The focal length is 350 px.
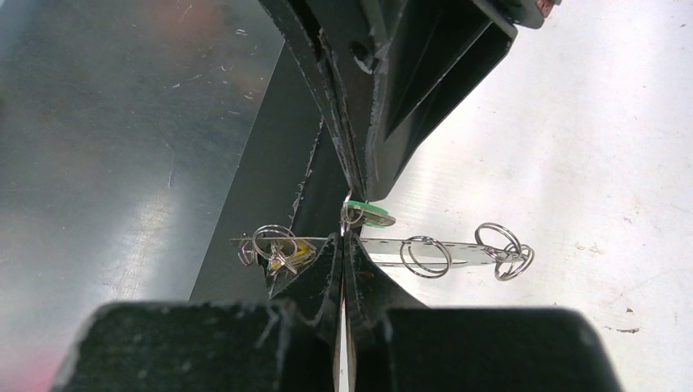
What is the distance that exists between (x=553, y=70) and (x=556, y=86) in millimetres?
19

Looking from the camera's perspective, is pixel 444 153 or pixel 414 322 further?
pixel 444 153

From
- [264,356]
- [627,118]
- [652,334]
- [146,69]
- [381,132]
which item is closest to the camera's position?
[264,356]

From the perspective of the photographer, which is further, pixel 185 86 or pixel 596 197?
pixel 185 86

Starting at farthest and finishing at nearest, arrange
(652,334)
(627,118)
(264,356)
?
(627,118)
(652,334)
(264,356)

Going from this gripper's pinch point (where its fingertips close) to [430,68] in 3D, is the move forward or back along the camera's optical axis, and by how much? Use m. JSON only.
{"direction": "back", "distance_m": 0.036}

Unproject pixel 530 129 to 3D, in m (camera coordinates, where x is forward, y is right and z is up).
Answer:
(0.339, 0.178, 0.067)

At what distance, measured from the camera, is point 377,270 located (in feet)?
0.331

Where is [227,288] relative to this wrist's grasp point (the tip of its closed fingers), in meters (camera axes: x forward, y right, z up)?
(0.155, -0.102, -0.060)

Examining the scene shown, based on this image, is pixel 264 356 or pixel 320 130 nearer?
pixel 264 356

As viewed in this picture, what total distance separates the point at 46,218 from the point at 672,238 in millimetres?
568

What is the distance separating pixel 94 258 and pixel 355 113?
319 mm

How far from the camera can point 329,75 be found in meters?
0.106

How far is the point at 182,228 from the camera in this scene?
32.1 cm

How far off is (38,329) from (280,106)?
28.9 centimetres

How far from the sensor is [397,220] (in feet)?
1.043

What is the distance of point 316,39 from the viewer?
3.87 inches

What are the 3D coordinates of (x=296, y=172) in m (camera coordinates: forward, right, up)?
(0.333, -0.048, 0.025)

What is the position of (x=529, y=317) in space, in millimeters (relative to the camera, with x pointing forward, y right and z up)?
(33, 17, -11)

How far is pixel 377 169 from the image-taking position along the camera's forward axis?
0.444ft

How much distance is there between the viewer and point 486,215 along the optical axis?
0.317 metres

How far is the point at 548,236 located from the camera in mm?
310

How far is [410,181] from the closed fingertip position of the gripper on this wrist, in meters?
0.191

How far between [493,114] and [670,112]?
6.77 inches

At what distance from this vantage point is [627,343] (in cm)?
28.5

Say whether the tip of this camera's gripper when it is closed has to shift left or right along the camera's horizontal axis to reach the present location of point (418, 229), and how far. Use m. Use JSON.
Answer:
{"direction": "right", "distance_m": 0.065}

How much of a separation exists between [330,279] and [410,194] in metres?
0.240
